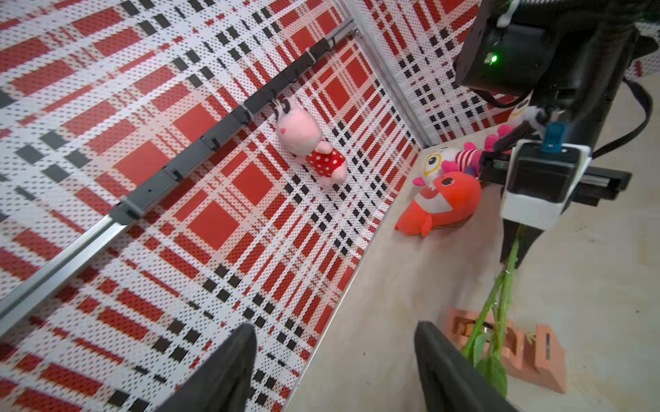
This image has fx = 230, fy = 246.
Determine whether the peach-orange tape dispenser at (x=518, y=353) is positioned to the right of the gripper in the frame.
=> Yes.
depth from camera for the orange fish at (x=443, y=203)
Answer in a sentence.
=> It's roughly 460 millimetres from the lens.
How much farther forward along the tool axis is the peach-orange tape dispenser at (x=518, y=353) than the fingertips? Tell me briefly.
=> Approx. 104 millimetres.
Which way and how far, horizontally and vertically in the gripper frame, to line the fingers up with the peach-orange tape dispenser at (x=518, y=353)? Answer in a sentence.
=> You'd move 216 millimetres to the right and 181 millimetres down.
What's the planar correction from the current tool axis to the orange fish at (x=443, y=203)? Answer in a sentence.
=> The in-plane displacement from the gripper axis to the orange fish at (x=443, y=203) amounts to 217 millimetres to the right and 119 millimetres down.
